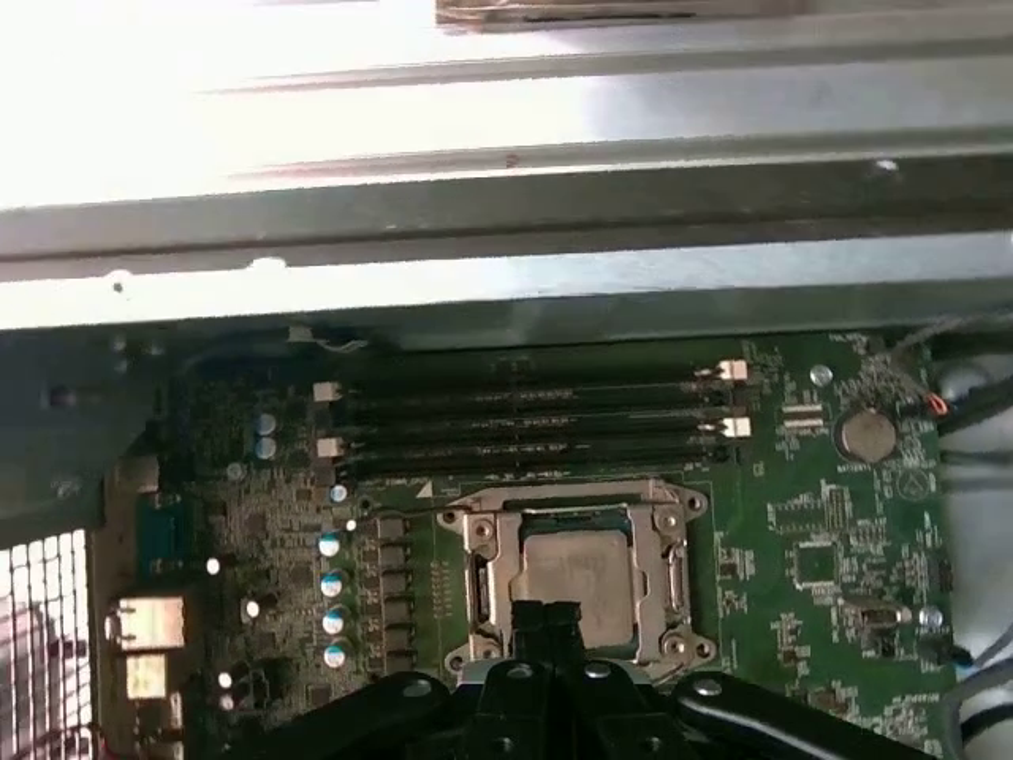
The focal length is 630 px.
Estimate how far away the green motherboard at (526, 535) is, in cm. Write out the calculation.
Physical size ≈ 30.4 cm
Edges: (143, 527), (943, 544)
Apparent size = √((943 − 143)² + (544 − 527)²) = 800 px
Distance = focal length × physical size / apparent size = 630 × 30.4 / 800 = 23.9 cm
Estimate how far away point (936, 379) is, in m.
0.256
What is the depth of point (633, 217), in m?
0.094
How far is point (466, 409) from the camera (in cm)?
24.2
